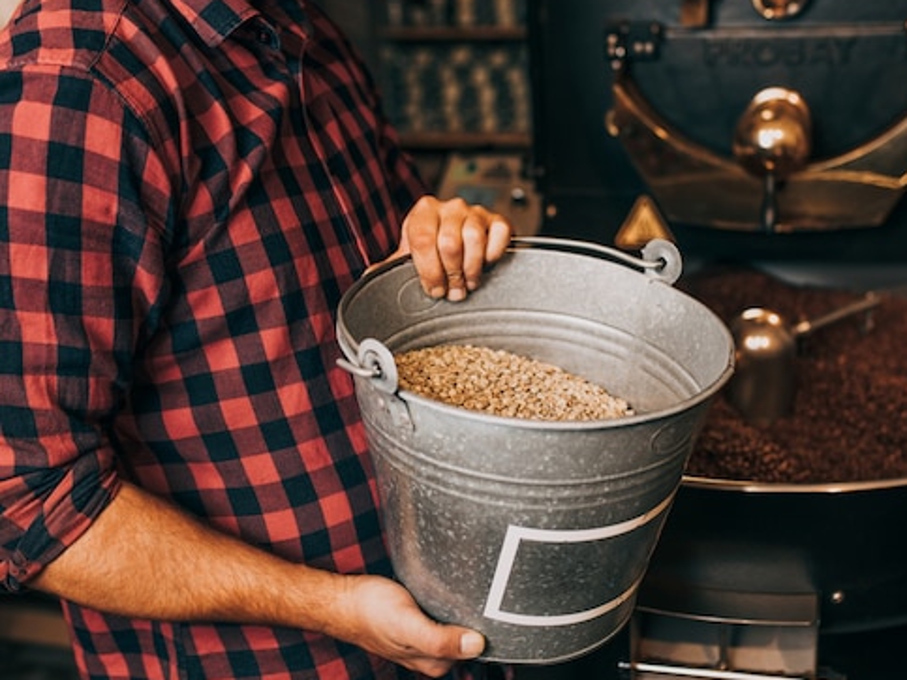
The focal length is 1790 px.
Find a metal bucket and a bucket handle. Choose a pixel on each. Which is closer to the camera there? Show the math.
Metal bucket: pixel (534, 479), depth ≈ 126.4 cm
Bucket handle: pixel (648, 262), depth ≈ 141.7 cm
Compare the depths: 126.4 < 141.7
Closer: metal bucket
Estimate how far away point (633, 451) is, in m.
1.266
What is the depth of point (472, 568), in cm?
132.9
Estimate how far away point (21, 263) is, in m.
1.297
